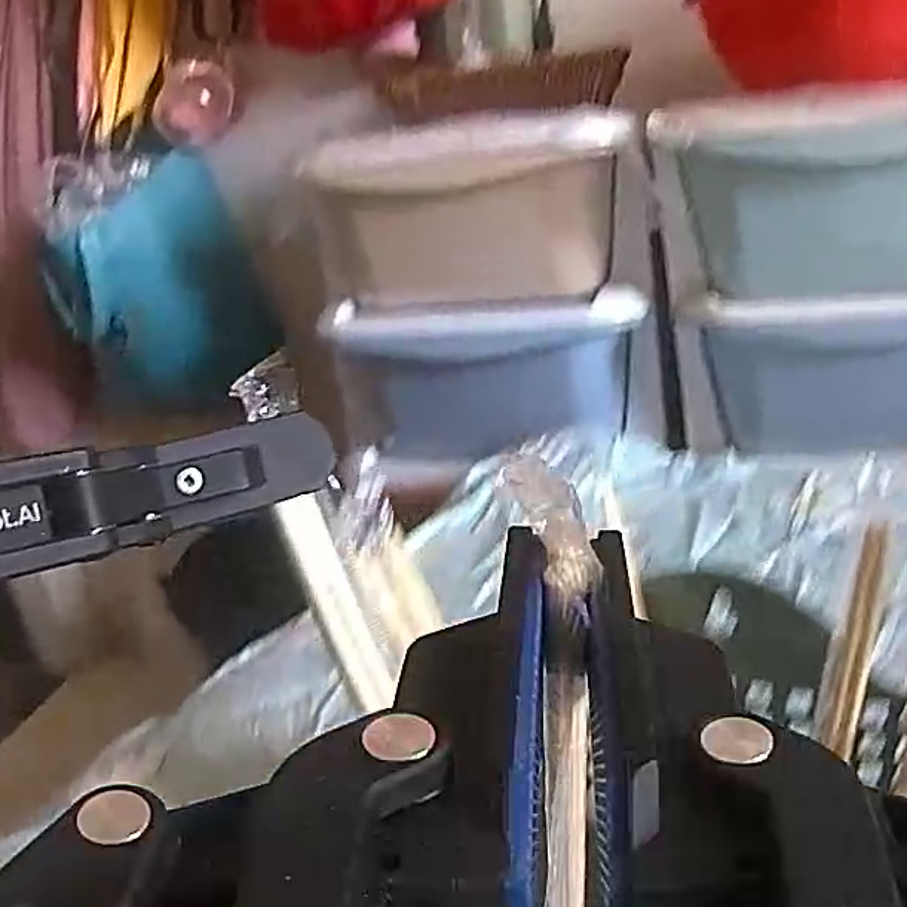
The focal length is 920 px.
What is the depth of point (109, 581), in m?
1.53
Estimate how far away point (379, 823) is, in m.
0.07
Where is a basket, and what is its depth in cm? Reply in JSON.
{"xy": [582, 79], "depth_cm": 84.8}
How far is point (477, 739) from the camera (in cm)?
8.4
